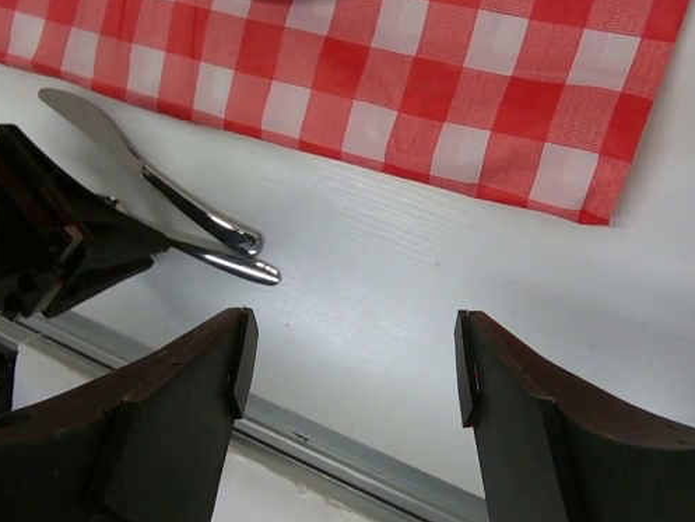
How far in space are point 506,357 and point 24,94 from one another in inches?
18.29

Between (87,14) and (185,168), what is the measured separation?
0.422 feet

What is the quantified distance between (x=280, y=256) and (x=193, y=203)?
0.245 ft

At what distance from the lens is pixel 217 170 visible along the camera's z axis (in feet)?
1.252

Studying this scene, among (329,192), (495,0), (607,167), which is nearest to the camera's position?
(607,167)

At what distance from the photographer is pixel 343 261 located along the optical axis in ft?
1.169

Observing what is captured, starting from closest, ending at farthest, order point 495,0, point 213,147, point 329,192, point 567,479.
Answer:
point 567,479, point 495,0, point 329,192, point 213,147

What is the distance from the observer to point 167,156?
1.301 feet

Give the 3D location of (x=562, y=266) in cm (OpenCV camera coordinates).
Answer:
(12.1, 0.3, 30.3)

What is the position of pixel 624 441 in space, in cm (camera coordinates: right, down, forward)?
(3.1, 2.0, 6.0)

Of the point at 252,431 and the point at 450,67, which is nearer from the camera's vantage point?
the point at 450,67

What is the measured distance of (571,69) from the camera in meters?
0.277

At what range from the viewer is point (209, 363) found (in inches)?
4.67

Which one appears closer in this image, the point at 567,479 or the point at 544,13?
the point at 567,479

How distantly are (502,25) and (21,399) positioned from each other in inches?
19.11

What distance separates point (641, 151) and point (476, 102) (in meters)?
0.090

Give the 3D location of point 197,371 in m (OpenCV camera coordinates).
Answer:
(-0.030, 0.022, 0.111)

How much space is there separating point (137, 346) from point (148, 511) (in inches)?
14.81

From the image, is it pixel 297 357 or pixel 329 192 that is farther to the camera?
pixel 297 357

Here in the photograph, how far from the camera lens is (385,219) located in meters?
0.340

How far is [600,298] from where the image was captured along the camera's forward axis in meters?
0.298

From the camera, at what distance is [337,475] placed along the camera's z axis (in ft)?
1.269

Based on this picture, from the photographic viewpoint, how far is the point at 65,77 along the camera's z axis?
40.3 cm
